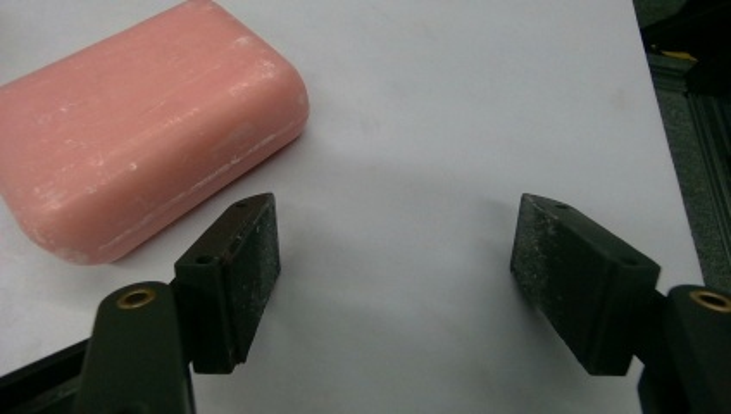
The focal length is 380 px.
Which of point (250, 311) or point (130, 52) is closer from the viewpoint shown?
point (250, 311)

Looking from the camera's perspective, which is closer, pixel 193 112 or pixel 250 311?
pixel 250 311

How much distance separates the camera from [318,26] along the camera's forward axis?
152 mm

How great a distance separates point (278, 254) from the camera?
0.102 meters

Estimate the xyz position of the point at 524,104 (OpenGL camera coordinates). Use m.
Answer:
(0.058, 0.037, -0.136)

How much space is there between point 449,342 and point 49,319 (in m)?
0.105

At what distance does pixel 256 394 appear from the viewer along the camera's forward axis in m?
0.091

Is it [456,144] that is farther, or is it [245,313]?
[456,144]

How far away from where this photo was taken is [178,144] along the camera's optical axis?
91 mm

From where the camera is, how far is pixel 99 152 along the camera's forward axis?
8.7cm

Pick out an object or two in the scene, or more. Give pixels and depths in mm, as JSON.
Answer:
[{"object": "soap", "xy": [147, 130], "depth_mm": 90}]

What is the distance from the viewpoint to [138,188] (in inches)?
3.47

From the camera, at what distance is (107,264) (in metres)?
0.105

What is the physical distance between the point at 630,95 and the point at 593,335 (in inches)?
4.44

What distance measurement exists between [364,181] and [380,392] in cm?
6.0

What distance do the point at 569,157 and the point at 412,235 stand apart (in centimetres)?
6.2

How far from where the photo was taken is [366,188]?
118 mm

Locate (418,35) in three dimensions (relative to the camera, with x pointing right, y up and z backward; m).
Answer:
(0.021, 0.069, -0.151)
